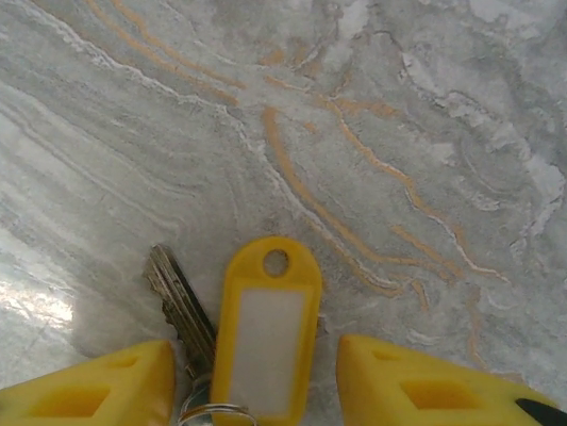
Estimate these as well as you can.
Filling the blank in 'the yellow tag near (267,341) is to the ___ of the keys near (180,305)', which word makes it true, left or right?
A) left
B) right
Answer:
B
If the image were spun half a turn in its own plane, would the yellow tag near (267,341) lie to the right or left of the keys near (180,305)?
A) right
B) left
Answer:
B
